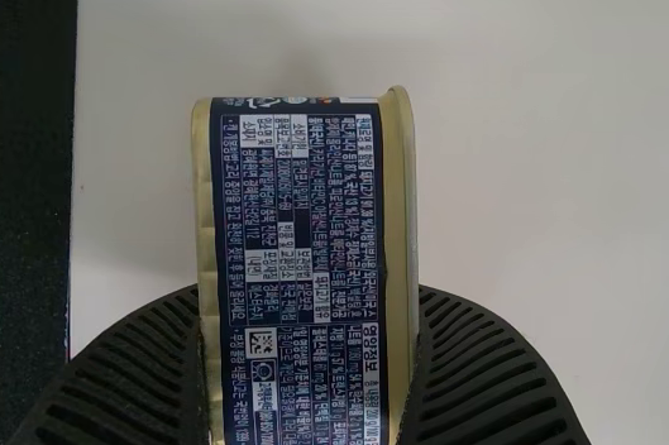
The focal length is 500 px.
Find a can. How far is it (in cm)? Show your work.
Position in the image: (305, 181)
Edges: (199, 283), (417, 273)
Span in the image = √((417 - 199)² + (283 - 273)²) = 218 px
Actual span ≈ 4.5 cm
Depth = focal length · actual span / span in the image = 500 · 4.5 / 218 = 10.3 cm
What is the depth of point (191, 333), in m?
0.103
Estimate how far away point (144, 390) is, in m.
0.087
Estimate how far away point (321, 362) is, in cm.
10.4
